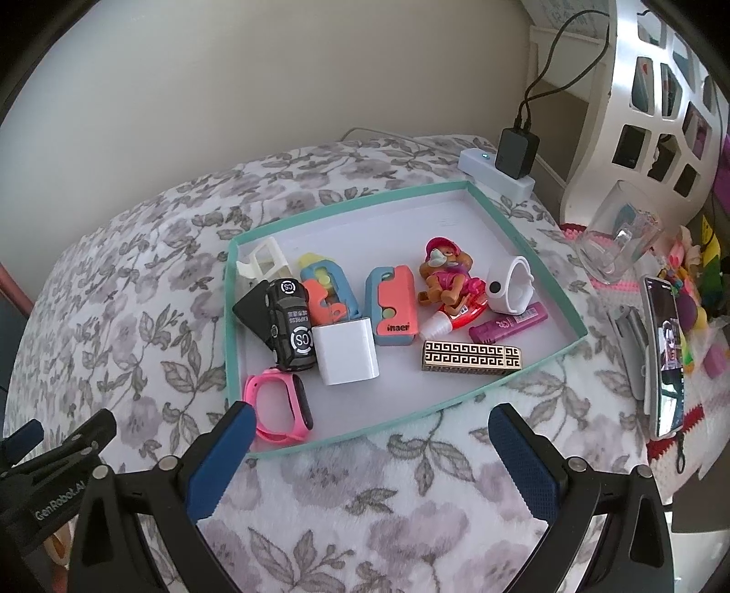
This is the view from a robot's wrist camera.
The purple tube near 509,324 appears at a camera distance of 8.6 inches.
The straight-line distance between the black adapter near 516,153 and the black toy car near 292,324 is 13.3 inches.
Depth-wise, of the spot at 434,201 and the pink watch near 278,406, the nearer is the pink watch near 278,406.
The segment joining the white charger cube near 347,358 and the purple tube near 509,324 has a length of 5.4 inches.
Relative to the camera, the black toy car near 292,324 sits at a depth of 7.7 inches.
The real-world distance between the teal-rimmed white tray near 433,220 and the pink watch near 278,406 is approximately 10.0 inches.
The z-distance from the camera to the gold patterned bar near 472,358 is 7.9 inches.
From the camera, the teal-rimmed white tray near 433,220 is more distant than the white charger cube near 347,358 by 4.4 inches.
